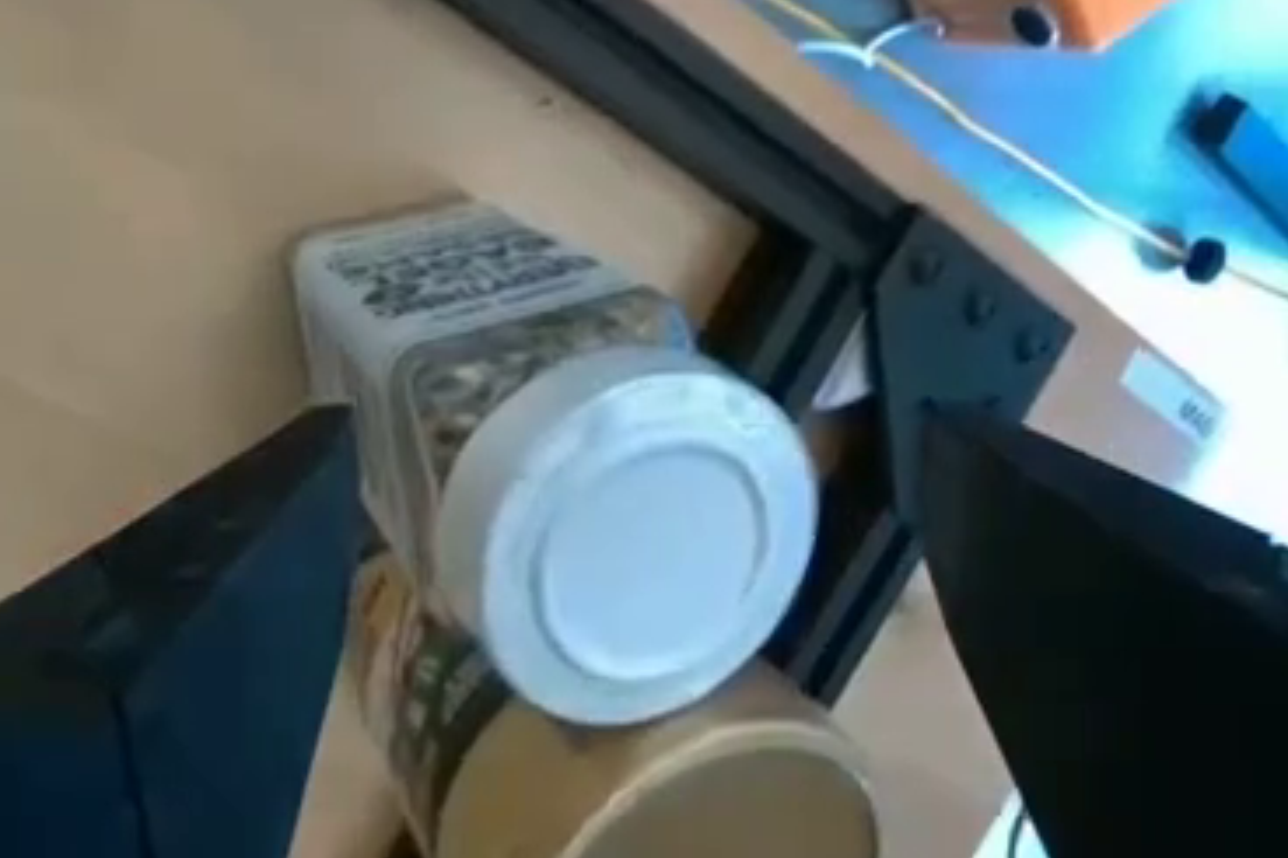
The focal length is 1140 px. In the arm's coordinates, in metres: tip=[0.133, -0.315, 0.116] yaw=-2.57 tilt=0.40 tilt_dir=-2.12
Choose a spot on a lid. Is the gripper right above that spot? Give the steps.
Lid: pixel (631, 502)
Where the gripper would land: (552, 407)
Gap right in the image ≈ 0.008 m
Gap up in the image ≈ -0.011 m
Image right, in the arm's axes = (cos(yaw), sin(yaw)) = (cos(-2.57), sin(-2.57)) = (-0.841, -0.541)
Image up, in the arm's axes = (-sin(yaw), cos(yaw)) = (0.541, -0.841)
Move = gap right × image right + gap up × image up = 0.008 × (-0.841, -0.541) + (-0.011) × (0.541, -0.841) = (-0.013, 0.005) m
Goal = tip + move = (0.133, -0.315) + (-0.013, 0.005) = (0.120, -0.310) m
Distance to move = √((-0.013)² + 0.005²) = 0.014 m
Lined up (within 0.02 m)? 0.014 < 0.02, so yes
